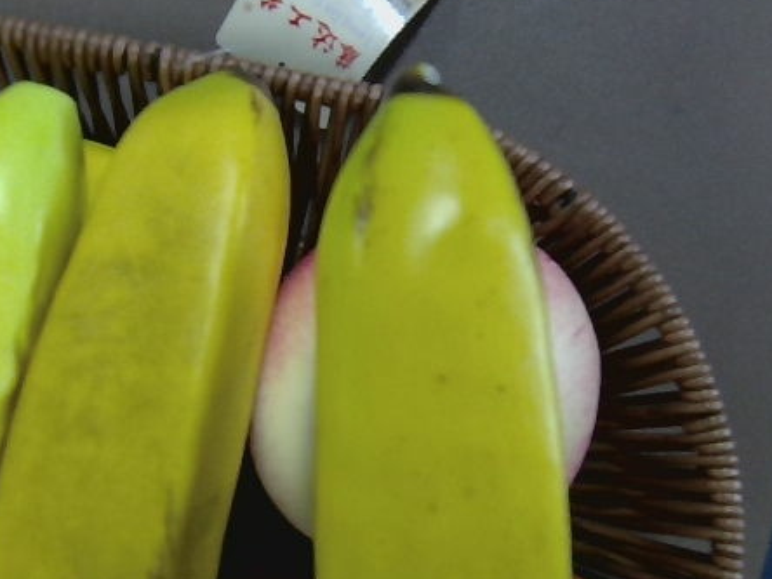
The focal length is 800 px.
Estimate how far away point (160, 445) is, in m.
0.136
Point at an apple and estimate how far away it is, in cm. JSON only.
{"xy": [284, 404], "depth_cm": 15.4}
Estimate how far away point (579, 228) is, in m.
0.192
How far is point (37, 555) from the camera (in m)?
0.138
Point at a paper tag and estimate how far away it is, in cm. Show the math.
Pixel: (334, 32)
Edges: (218, 33), (397, 33)
Apparent size = 397 - 218 = 179 px
True size ≈ 5.2 cm
Distance from the camera = focal length * true size / apparent size = 800 * 5.2 / 179 = 23.2 cm
